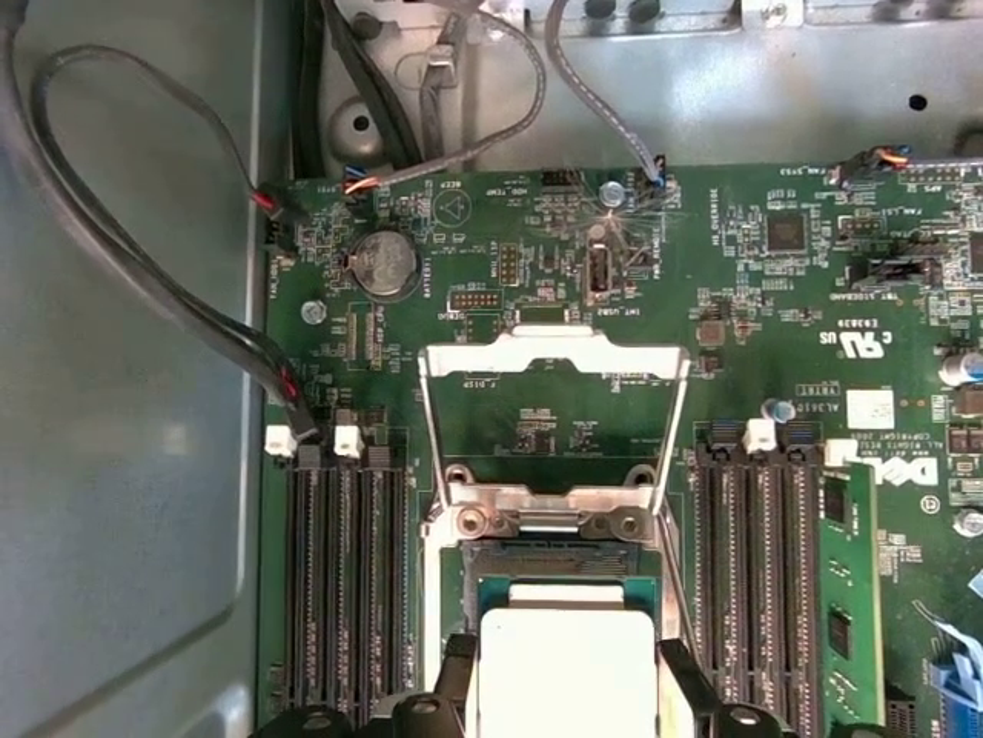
1. The camera defines the axes x forward, y left, z up. What's the position of the chip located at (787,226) relative to it in inches?
(7.0, -3.4, 1.8)
